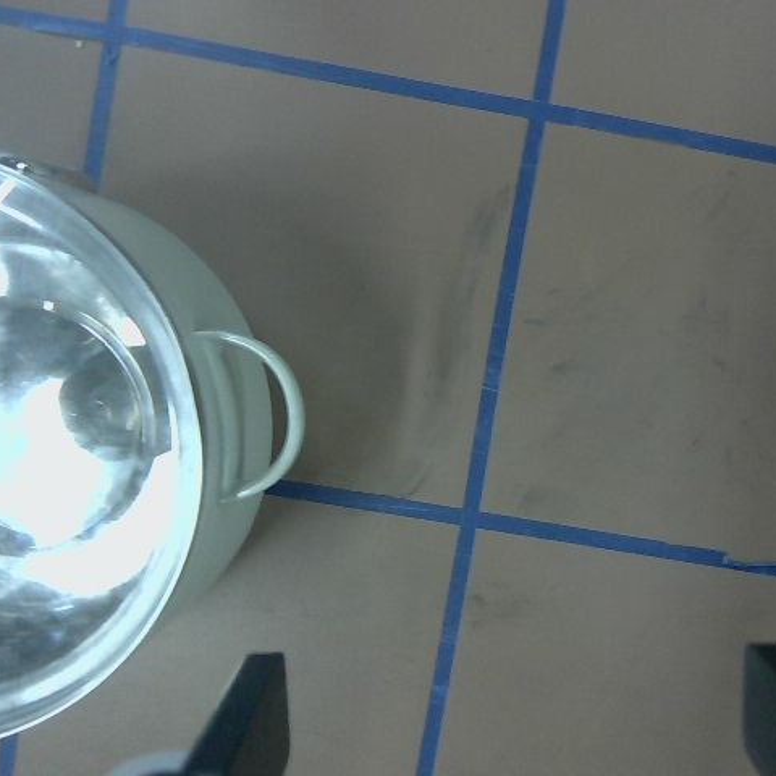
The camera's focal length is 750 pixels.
Q: lateral offset of the pot at (102, 424) from the gripper fingers?
Options: right by 19.4 centimetres | left by 19.4 centimetres
A: left by 19.4 centimetres
Q: up or down, tool frame, gripper line to the pot at (102, 424), how far
A: up by 1.9 centimetres
Q: how far forward must the claw go to be level with the pot at (102, 424)
Options: 32.6 centimetres | 22.9 centimetres | 46.4 centimetres | 16.1 centimetres
A: 22.9 centimetres
